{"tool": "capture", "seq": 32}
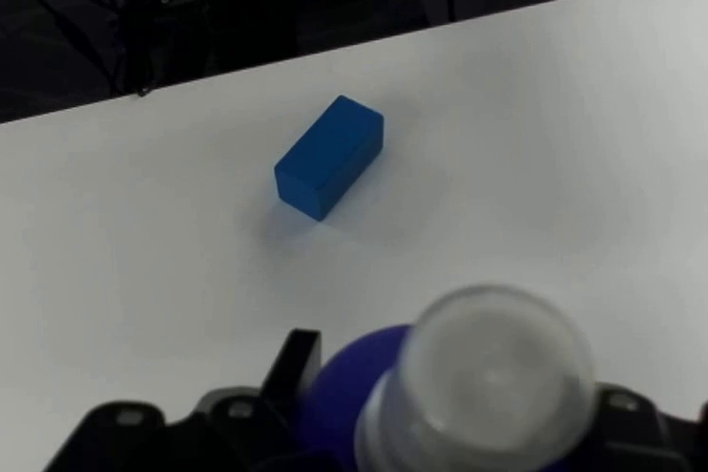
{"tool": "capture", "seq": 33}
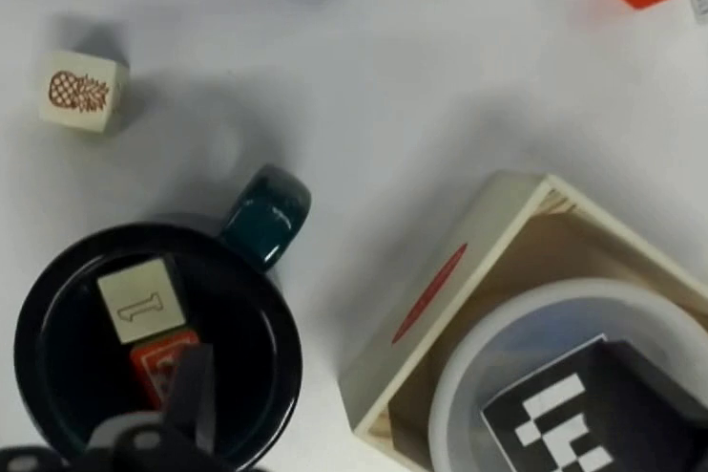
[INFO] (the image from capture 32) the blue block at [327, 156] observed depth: 369 mm.
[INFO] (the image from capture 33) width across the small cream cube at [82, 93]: 32 mm.
